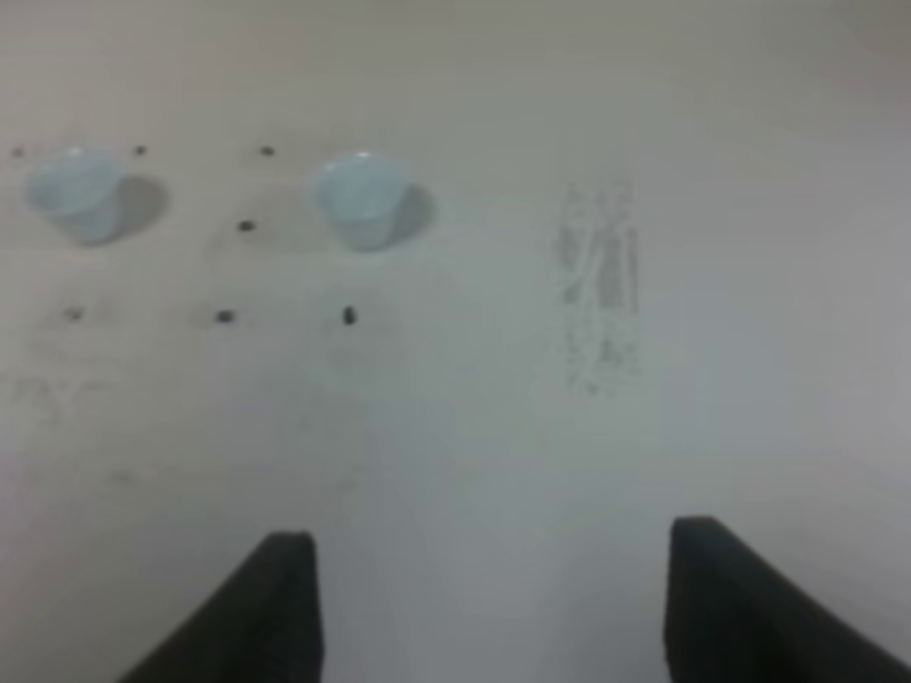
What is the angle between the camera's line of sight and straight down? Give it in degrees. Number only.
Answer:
39
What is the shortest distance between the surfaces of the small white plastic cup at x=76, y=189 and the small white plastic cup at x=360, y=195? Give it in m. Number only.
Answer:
0.112
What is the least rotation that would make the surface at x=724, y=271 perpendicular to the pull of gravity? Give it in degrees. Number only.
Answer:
0
